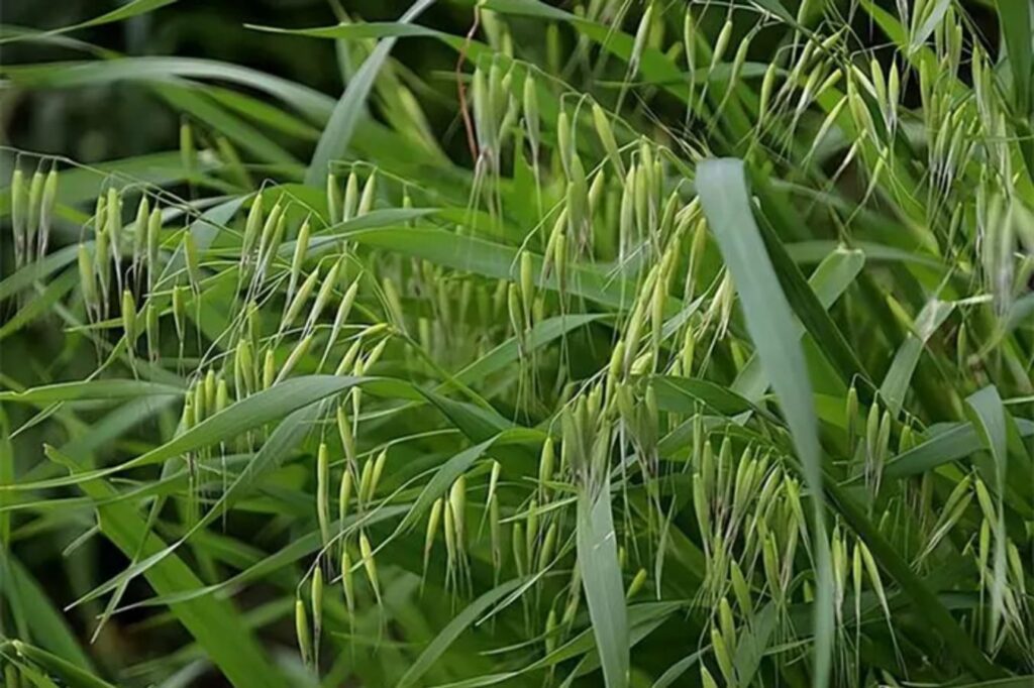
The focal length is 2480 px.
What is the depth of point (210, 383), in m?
0.585
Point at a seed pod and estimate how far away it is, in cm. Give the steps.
Pixel: (323, 491)
Endpoints: (323, 442), (324, 546)
Size in pixels = sqrt((324 - 323)^2 + (546 - 442)^2) = 104 px
True size: about 2.4 cm
Distance = focal length * true size / size in pixels = 2480 * 2.4 / 104 = 57.2 cm
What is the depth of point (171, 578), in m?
0.663
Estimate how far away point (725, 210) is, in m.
0.504
